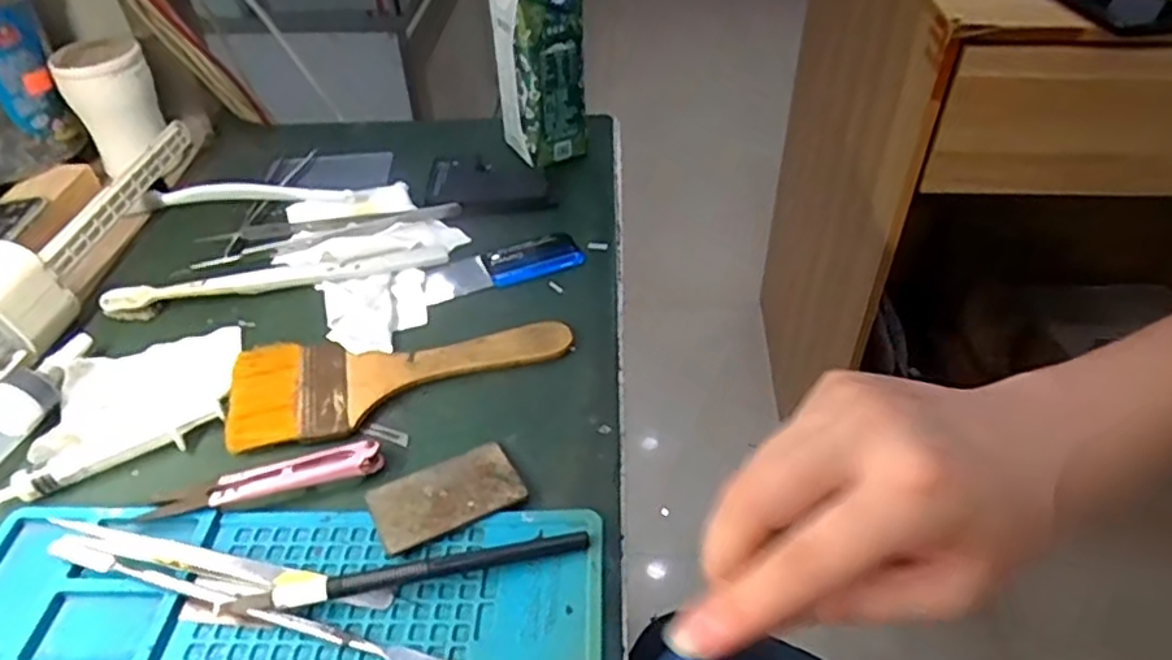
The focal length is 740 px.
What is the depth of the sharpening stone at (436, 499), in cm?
31.0
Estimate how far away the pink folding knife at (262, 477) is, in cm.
31.6
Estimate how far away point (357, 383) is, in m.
0.355
